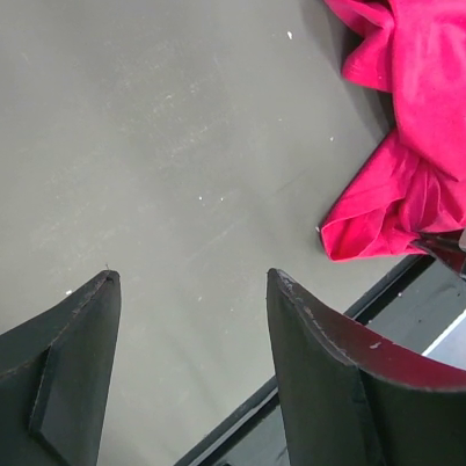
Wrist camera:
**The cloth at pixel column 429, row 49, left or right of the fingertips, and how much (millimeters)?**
Just about 201 millimeters right.

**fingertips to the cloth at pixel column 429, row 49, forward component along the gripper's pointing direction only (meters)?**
The cloth at pixel column 429, row 49: 0.280 meters.

